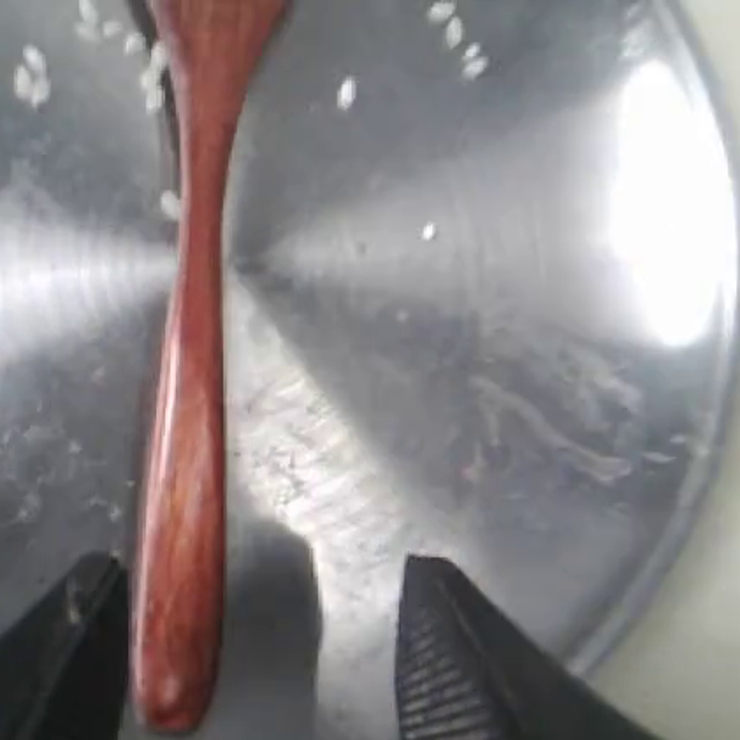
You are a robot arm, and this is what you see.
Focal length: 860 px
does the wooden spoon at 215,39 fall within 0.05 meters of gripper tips Nope.
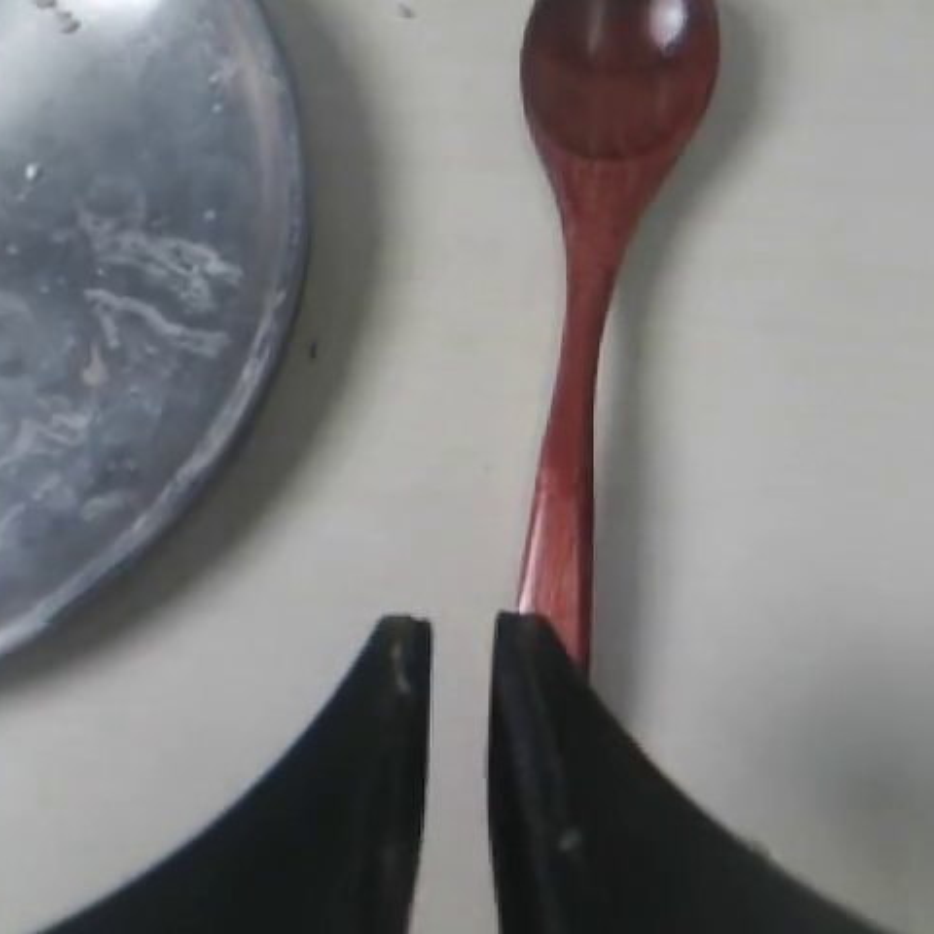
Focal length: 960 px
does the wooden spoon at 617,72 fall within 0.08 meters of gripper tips Nope.
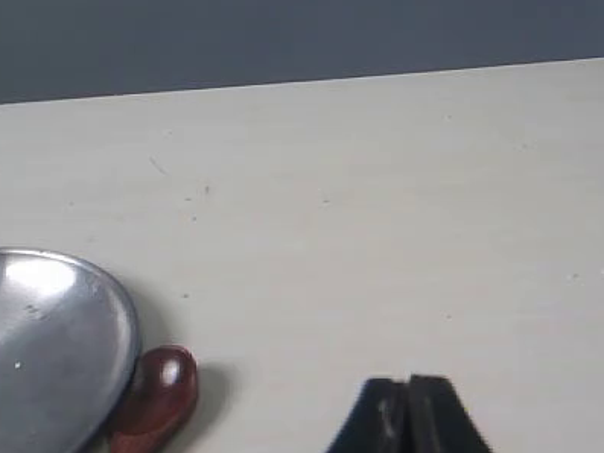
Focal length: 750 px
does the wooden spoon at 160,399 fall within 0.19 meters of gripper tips Nope.
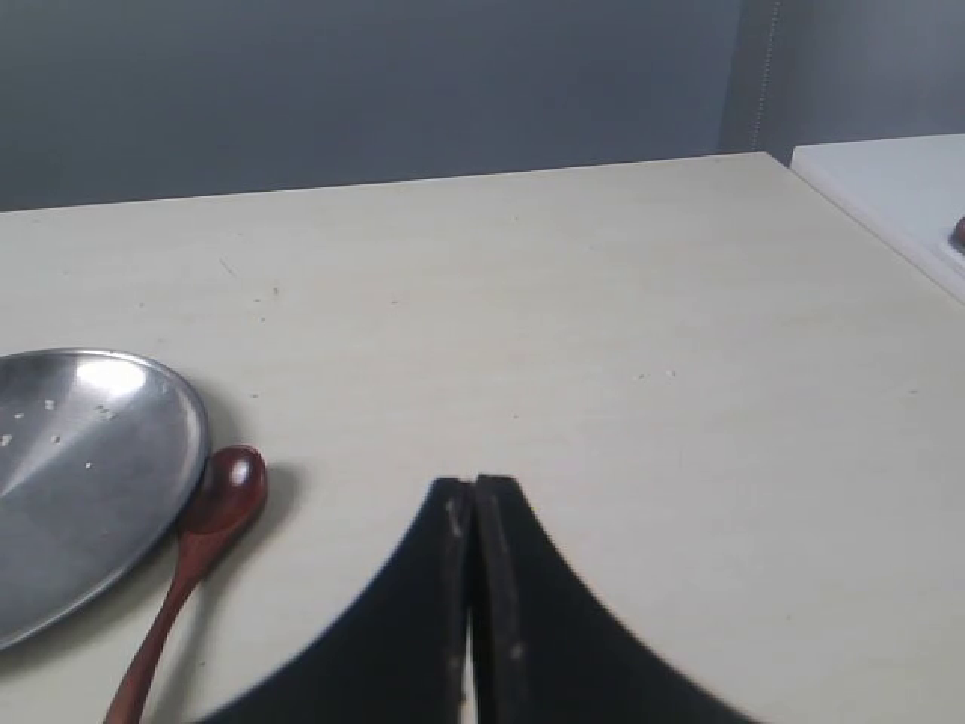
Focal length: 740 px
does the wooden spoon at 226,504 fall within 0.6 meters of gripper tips Yep.
